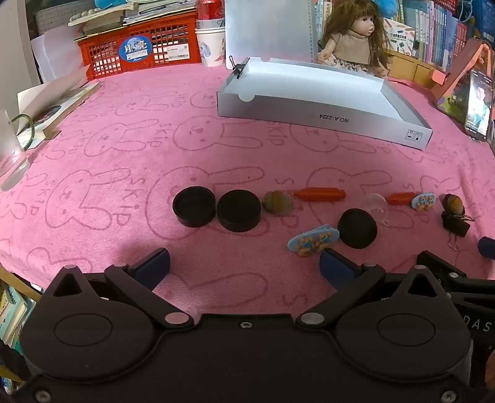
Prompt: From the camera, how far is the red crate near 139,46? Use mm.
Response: About 485 mm from the camera.

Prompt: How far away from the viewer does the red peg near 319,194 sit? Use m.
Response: Somewhere near 0.19 m.

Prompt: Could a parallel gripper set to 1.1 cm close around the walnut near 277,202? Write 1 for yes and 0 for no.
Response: 0

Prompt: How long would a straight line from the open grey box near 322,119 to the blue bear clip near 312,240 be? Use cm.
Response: Straight line: 17 cm.

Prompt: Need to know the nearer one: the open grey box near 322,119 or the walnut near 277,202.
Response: That's the walnut.

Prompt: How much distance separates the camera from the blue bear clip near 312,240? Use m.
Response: Roughly 0.15 m from the viewpoint.

